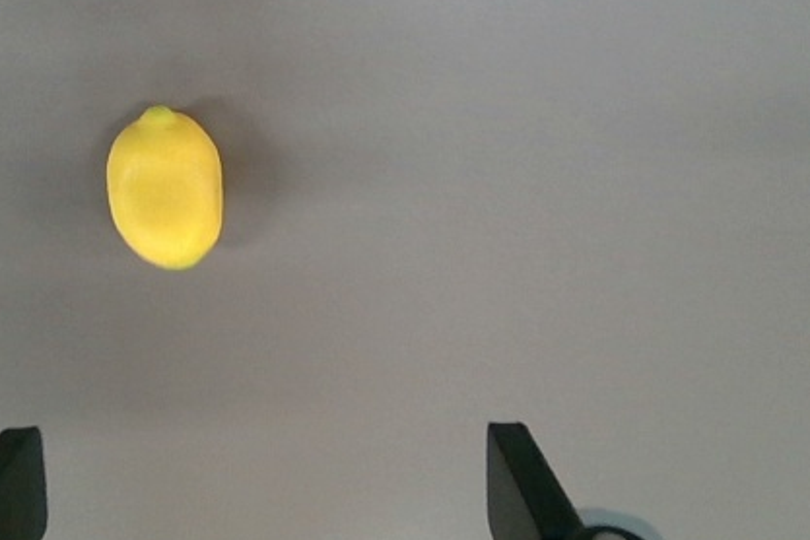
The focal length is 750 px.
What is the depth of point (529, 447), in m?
0.136
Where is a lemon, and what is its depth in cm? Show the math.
Location: (166, 185)
Edge pixels: (165, 107), (165, 267)
Apparent span = 267 - 107 = 160 px
True span ≈ 8.8 cm
Distance = focal length · true span / apparent span = 750 · 8.8 / 160 = 41.3 cm
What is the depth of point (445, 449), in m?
0.505
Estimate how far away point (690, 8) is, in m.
0.414
